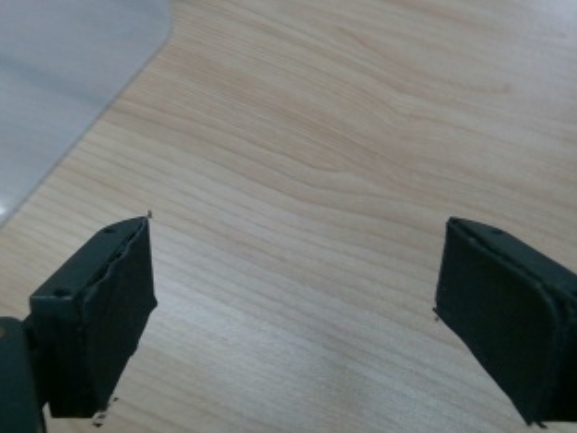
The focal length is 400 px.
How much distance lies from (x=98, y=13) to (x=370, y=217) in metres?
0.190

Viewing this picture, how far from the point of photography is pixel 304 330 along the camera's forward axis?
14.9 centimetres

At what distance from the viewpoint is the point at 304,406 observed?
13.7cm

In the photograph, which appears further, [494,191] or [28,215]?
[494,191]

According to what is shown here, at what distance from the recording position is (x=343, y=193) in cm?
18.0

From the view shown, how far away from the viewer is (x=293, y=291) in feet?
0.512

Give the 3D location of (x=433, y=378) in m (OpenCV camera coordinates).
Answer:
(0.051, 0.057, 0.146)

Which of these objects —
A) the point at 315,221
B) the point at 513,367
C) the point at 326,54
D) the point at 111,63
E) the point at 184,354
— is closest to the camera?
the point at 513,367

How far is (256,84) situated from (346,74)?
49mm

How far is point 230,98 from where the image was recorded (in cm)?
20.0

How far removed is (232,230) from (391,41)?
0.496ft

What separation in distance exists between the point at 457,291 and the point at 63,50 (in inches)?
8.61

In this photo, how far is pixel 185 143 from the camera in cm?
18.4

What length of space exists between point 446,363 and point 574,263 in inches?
2.98

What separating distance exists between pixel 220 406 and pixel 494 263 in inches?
3.88

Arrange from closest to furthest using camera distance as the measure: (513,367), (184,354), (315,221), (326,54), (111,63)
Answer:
(513,367)
(184,354)
(315,221)
(111,63)
(326,54)

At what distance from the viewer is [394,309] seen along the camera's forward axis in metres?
0.157

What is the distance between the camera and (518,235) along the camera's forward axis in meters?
0.180

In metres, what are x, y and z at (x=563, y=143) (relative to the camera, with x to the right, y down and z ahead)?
(0.137, -0.037, 0.209)

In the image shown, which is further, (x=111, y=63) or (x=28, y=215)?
(x=111, y=63)

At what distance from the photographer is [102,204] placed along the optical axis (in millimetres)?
164

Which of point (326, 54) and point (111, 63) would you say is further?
point (326, 54)

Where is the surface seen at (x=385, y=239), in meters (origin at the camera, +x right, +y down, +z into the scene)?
(0.040, 0.010, 0.171)
